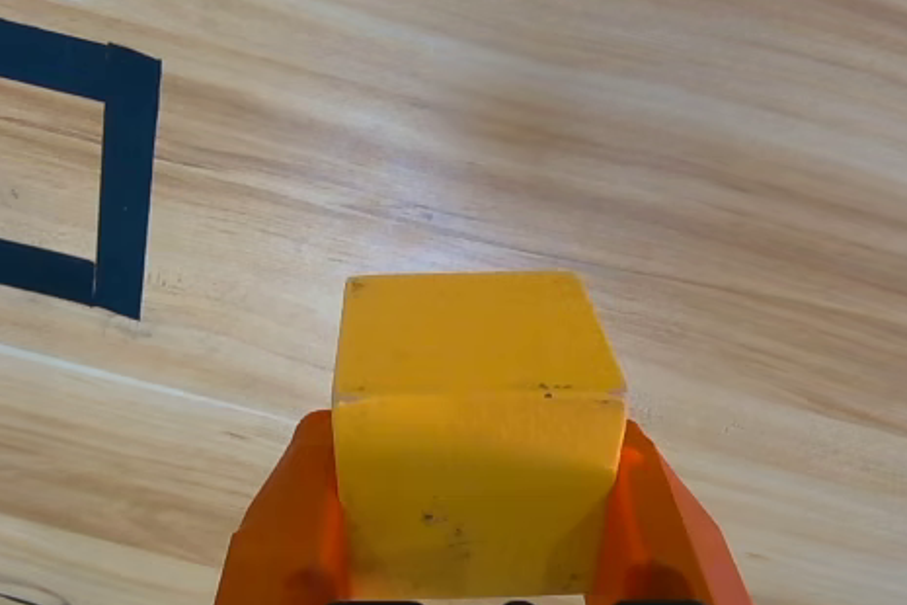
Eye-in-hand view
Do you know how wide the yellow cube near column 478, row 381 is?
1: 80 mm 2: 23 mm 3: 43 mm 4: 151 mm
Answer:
3
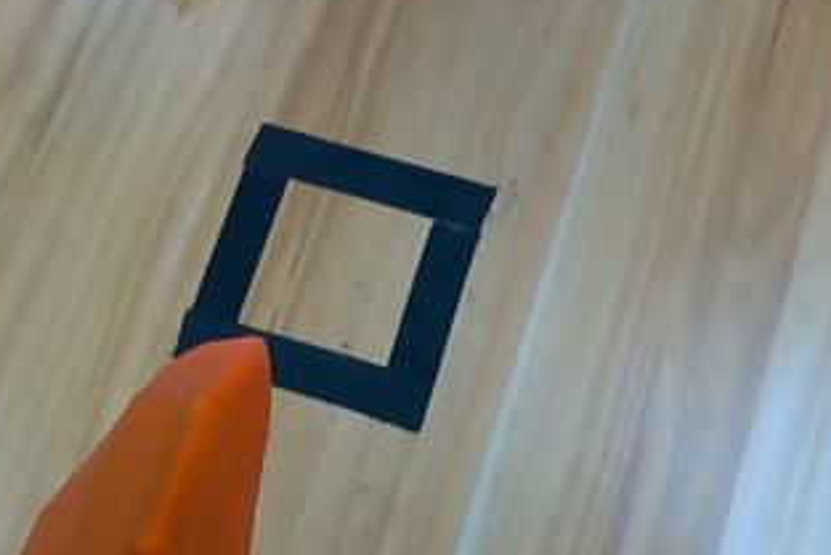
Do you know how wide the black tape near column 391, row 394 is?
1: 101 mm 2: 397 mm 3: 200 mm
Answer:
1
